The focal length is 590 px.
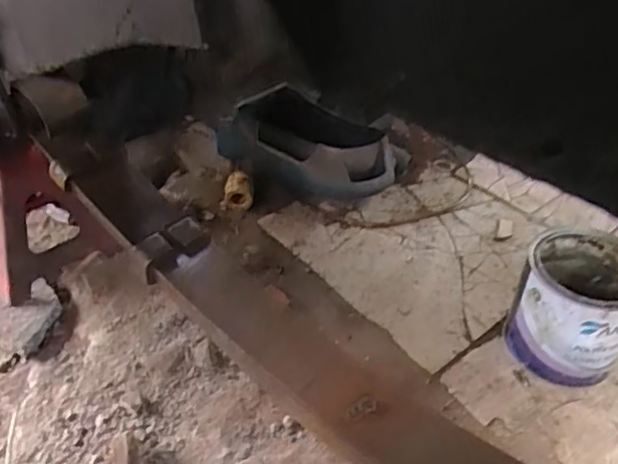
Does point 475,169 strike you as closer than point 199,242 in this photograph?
No

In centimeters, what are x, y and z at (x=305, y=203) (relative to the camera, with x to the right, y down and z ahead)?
(-0.5, -4.7, 98.0)

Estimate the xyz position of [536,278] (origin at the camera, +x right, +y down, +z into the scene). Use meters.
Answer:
(0.268, 0.055, 0.686)

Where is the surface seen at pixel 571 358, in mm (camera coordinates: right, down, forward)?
(314, 151, 696)

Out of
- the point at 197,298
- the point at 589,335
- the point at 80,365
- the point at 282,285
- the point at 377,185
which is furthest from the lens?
the point at 377,185

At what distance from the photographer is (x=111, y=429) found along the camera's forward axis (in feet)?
2.336

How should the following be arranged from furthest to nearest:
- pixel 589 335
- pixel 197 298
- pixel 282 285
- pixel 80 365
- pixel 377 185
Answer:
pixel 377 185 > pixel 282 285 > pixel 80 365 > pixel 589 335 > pixel 197 298

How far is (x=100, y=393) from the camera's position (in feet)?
2.449

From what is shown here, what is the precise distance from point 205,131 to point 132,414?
522 millimetres

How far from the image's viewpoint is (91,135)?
2.019ft

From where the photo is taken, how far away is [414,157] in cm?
110.7

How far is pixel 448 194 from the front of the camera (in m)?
1.010

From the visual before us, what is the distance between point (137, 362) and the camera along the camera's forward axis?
2.507ft

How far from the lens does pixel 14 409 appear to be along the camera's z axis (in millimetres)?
741

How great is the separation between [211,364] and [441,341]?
1.013 feet

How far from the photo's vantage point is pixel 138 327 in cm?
80.1

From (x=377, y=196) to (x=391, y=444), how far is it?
588 mm

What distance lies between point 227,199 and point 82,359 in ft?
1.062

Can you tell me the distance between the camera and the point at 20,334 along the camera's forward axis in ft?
2.542

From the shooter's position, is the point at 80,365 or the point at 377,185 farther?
the point at 377,185

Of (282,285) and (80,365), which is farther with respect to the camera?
(282,285)

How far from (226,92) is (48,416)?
546mm

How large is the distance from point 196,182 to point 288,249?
0.220 metres
